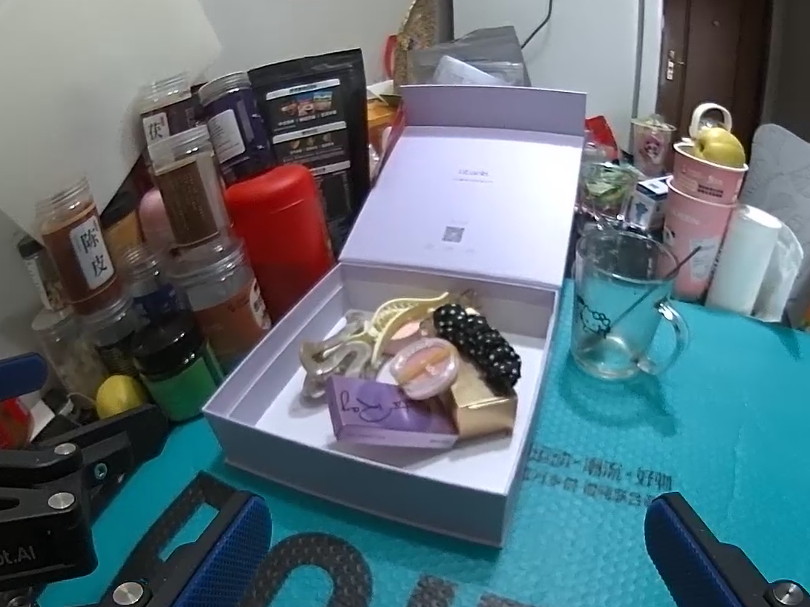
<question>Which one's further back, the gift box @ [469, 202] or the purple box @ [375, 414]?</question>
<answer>the gift box</answer>
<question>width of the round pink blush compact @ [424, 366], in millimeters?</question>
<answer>around 49 mm</answer>
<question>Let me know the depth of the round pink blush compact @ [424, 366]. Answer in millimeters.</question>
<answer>around 333 mm</answer>
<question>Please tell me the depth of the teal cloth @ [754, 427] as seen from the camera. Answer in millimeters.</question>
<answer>around 331 mm</answer>
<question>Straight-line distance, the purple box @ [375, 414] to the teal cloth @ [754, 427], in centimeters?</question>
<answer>around 31 cm</answer>
